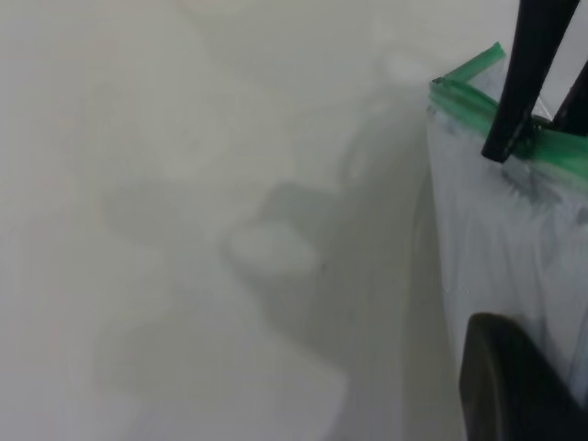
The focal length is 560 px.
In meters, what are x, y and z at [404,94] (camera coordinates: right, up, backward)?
(0.072, 0.092, -0.392)

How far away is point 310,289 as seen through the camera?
0.986 feet

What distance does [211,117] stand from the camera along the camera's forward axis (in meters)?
0.365

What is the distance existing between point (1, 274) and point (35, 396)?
0.228 ft

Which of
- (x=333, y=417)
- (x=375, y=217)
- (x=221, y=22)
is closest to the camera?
(x=333, y=417)

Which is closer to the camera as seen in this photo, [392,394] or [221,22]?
[392,394]

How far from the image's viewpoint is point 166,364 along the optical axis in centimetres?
27.1

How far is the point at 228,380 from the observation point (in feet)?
0.886

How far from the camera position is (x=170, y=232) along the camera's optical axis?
1.029 feet

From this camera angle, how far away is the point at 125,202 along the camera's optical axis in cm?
32.3

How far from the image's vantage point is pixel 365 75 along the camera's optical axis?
39.9cm

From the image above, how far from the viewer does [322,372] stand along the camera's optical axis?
275mm

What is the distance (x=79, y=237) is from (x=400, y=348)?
18.0 cm

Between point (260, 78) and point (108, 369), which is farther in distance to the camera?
point (260, 78)

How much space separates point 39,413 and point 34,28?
27.2 cm

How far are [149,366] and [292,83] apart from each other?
0.215m

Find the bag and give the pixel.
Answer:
(496, 239)

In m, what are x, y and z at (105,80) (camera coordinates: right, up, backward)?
(-0.129, 0.097, -0.375)
